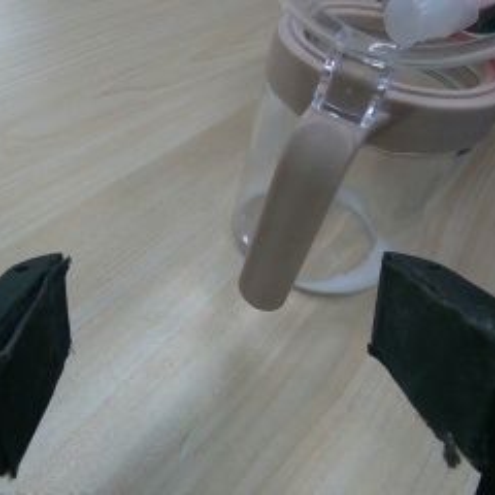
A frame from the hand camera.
[INFO] the beige handle distance to camera: 11.9 cm
[INFO] grip width for the beige handle: 1.7 cm
